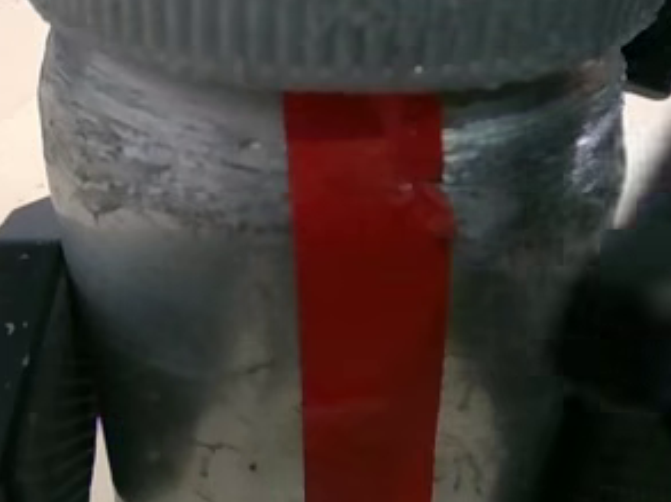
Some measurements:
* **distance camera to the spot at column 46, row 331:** 7cm.
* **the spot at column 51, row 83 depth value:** 6cm.
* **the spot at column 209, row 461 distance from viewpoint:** 7cm.
